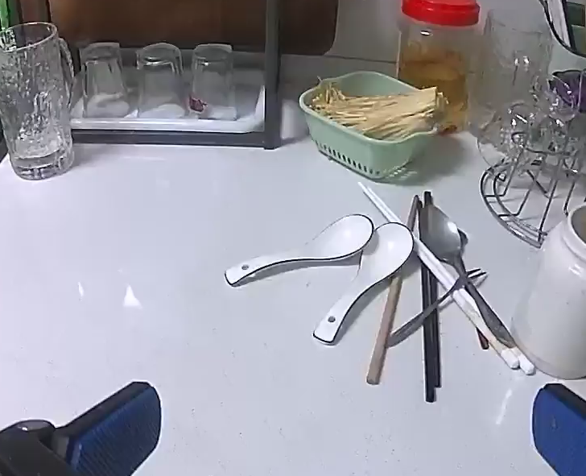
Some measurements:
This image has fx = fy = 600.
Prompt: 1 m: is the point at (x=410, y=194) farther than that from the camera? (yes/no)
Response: no

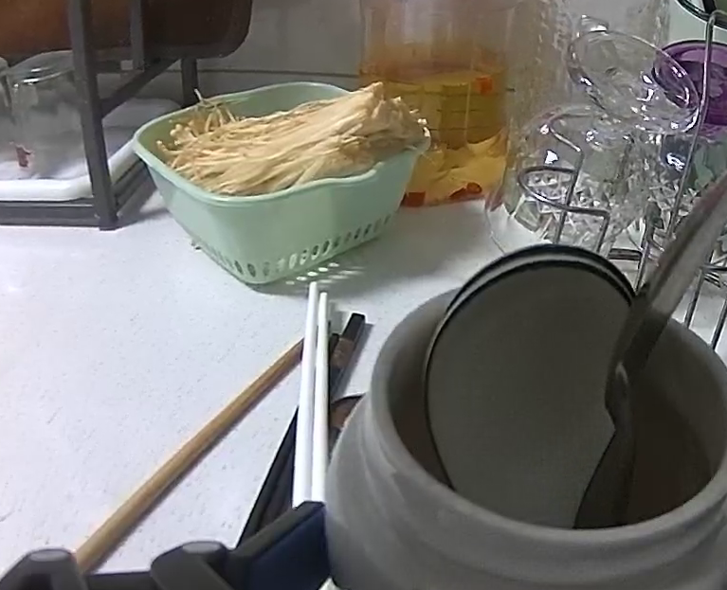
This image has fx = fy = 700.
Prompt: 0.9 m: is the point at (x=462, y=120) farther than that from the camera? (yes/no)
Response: no

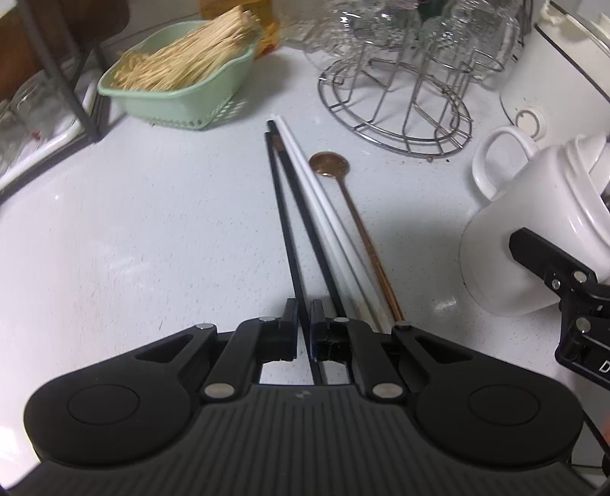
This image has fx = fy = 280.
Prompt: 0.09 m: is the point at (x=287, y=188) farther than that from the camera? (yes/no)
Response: yes

